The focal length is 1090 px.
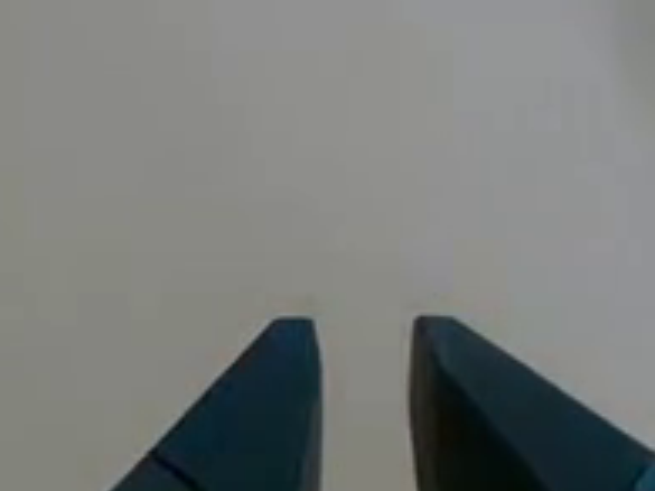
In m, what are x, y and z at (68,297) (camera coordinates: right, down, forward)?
(-0.055, 0.011, 0.231)

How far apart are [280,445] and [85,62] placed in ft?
0.602

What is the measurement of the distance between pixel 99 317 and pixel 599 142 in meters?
0.121

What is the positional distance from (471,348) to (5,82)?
0.563 feet

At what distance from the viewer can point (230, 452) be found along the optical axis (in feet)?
0.249

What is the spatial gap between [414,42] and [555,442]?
0.186 meters

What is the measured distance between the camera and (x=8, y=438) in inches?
8.77

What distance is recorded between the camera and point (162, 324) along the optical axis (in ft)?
0.762

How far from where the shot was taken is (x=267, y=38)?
0.251 m

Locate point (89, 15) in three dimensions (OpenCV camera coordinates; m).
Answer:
(-0.055, -0.053, 0.248)

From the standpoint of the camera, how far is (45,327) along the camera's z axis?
229 millimetres

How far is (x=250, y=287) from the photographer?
237 mm

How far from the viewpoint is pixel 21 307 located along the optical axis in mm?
229

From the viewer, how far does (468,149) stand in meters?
0.251

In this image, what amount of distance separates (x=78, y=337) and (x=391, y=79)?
0.092 meters

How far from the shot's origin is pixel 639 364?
9.56 inches

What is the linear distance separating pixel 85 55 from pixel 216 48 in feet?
0.098

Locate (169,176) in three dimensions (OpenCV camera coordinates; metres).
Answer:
(-0.035, -0.015, 0.240)
